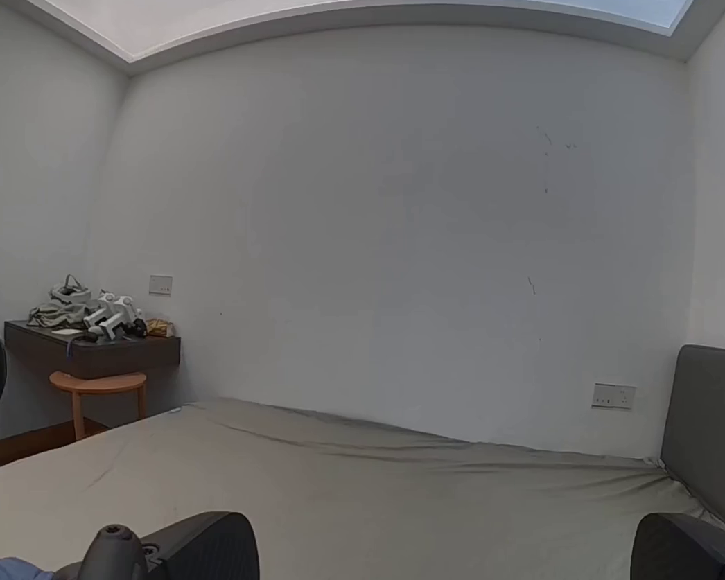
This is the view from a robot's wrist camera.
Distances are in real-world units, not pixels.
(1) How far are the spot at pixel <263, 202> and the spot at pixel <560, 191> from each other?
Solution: About 1.28m.
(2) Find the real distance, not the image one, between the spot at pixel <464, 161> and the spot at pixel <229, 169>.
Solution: About 1.12m.
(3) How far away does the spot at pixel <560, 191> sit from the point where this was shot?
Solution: About 1.39m.
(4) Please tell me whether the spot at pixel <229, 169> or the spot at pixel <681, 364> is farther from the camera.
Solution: The spot at pixel <229, 169>.
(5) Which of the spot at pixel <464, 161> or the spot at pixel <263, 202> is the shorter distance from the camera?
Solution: The spot at pixel <464, 161>.
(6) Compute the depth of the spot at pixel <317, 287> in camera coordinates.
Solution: About 1.66m.
